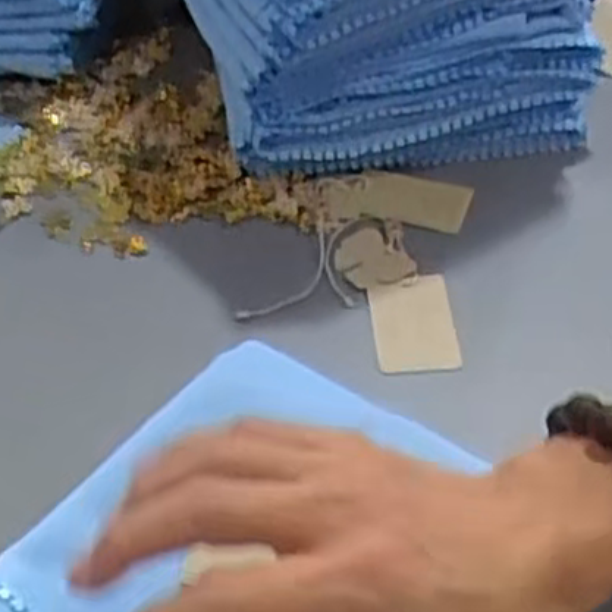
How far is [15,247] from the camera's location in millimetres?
586

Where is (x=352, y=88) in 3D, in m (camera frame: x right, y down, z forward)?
(0.025, -0.118, 0.586)

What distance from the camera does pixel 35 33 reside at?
670 millimetres

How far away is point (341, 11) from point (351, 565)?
31.0cm

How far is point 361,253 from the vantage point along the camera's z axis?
573 mm

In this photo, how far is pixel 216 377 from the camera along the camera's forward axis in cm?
48.9

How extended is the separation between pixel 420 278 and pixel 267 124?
116mm

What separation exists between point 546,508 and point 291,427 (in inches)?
3.51

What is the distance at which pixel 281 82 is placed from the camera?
56.0 centimetres

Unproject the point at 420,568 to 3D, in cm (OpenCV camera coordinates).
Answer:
(3.4, 7.9, 32.7)

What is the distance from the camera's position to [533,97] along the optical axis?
24.43 inches

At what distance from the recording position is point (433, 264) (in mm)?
569

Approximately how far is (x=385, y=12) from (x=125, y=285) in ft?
0.643

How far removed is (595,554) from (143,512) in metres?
0.147

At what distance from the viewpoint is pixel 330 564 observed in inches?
12.49

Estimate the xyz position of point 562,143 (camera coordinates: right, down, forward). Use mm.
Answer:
(151, -96, 647)

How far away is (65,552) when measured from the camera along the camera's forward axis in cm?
40.7

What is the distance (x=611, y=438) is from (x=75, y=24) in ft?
1.492
